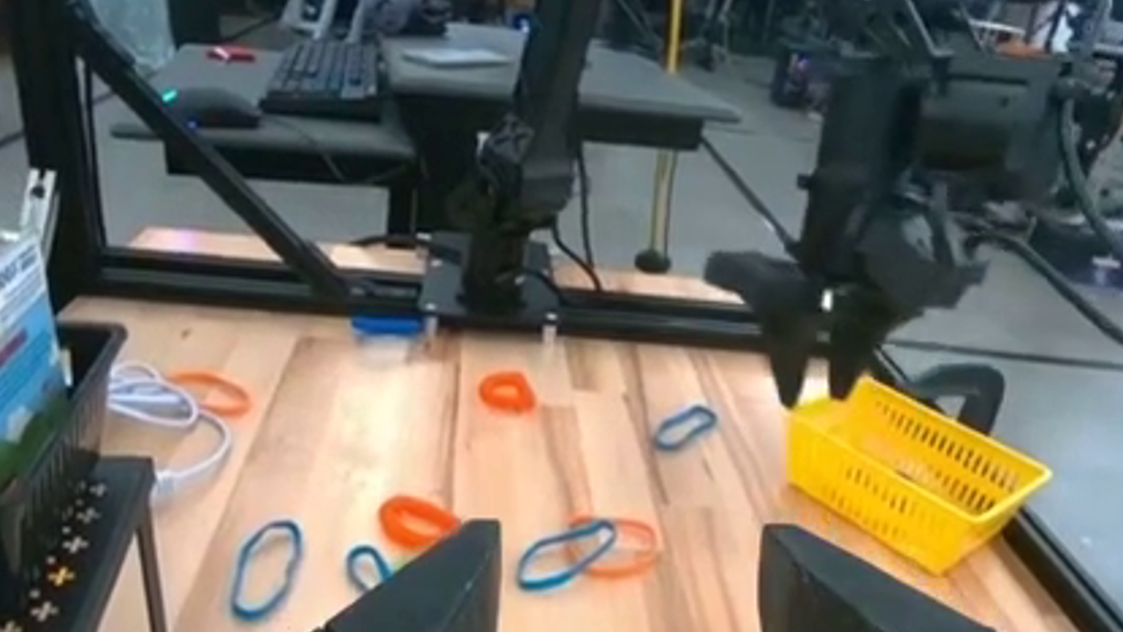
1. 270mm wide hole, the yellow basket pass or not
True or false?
True.
